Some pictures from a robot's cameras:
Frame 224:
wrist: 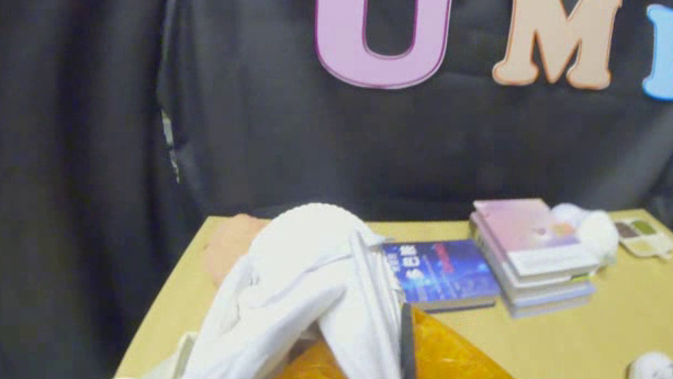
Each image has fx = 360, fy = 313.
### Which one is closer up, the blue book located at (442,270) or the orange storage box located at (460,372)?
the orange storage box

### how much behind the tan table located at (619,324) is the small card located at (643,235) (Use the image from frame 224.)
around 187 millimetres

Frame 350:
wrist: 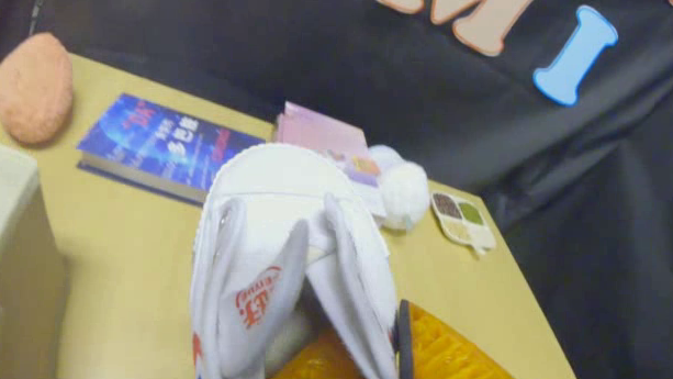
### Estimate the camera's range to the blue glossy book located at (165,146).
around 466 millimetres

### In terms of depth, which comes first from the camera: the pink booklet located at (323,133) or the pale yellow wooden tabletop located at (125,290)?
the pale yellow wooden tabletop

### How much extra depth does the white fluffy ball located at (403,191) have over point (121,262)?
around 224 millimetres

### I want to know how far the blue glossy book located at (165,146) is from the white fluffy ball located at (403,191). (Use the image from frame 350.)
around 375 millimetres

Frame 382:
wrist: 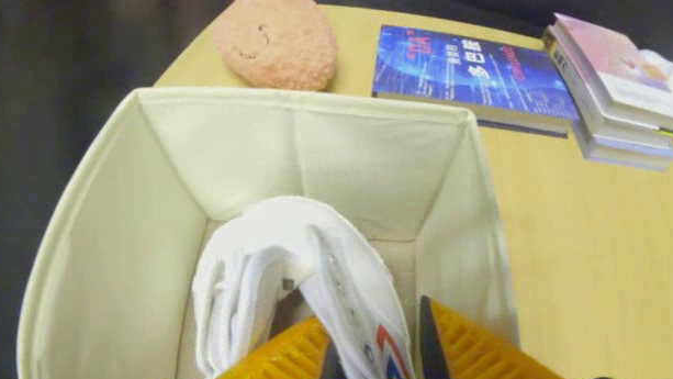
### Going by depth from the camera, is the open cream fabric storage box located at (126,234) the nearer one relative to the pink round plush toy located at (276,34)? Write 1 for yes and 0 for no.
1

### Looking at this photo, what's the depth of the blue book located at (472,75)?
around 396 millimetres

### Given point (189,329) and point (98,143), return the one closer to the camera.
point (98,143)

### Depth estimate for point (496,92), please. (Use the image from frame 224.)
around 724 millimetres

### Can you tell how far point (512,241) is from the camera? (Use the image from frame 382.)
around 315 millimetres

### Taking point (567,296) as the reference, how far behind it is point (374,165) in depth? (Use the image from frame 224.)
around 354 millimetres

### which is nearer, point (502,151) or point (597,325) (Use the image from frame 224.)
point (597,325)

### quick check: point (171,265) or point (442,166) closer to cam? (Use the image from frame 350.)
point (171,265)

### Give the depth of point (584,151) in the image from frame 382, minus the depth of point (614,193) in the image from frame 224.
-414 millimetres

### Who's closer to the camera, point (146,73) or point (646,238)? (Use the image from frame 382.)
point (646,238)

